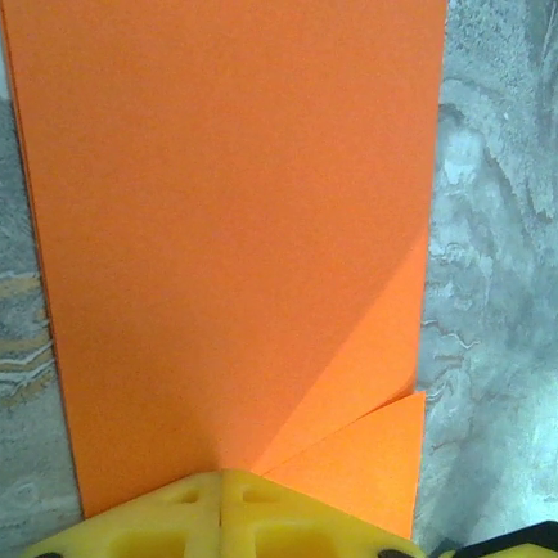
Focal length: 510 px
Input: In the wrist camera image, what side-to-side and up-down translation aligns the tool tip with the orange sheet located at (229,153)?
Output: Right by 0.002 m; up by 0.059 m.
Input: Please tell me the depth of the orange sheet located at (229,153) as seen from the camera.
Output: 0.081 m.
